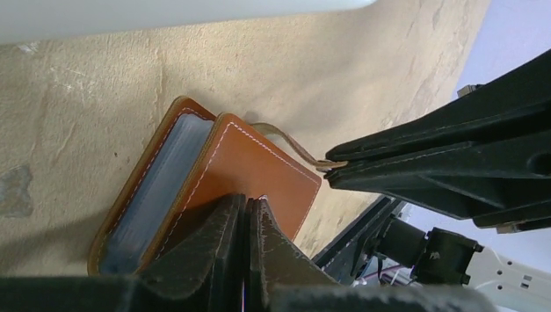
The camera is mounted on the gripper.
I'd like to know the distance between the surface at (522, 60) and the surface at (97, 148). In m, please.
0.784 m.
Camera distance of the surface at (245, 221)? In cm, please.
12.9 cm.
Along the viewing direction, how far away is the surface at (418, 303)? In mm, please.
33 mm.
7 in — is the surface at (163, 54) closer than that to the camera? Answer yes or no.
Yes.
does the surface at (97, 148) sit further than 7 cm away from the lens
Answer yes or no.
Yes.
